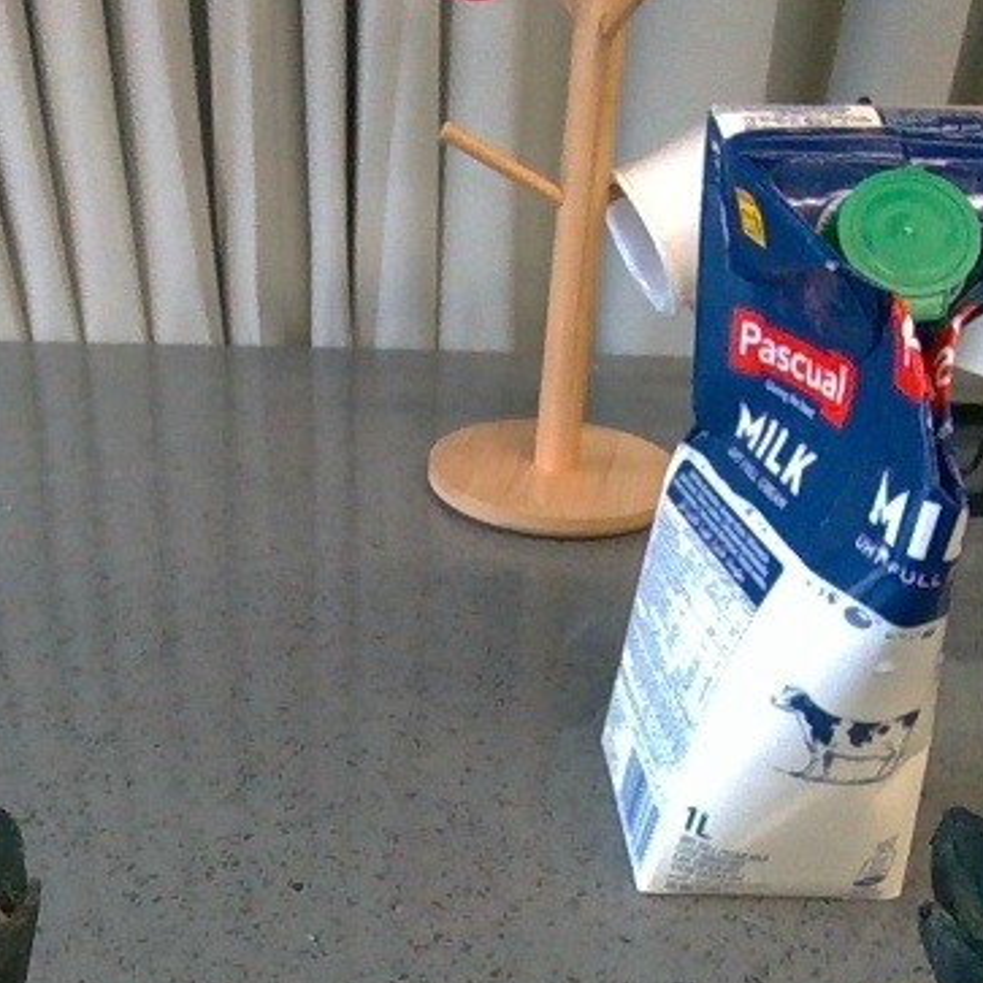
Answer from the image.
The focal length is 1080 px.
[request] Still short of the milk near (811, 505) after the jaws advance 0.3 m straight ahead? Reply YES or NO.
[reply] NO.
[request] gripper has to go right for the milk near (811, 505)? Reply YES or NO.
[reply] YES.
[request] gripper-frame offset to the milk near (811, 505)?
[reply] 0.093 m to the right, then 0.035 m down, then 0.146 m forward.
